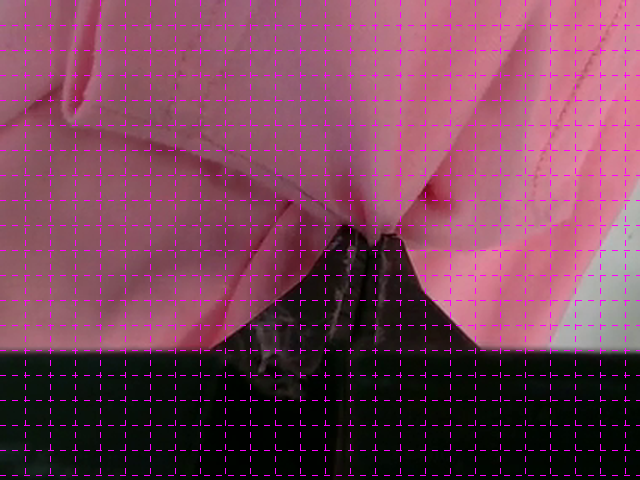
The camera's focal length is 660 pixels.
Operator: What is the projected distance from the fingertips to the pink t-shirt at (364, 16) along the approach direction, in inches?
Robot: 0.6 in.
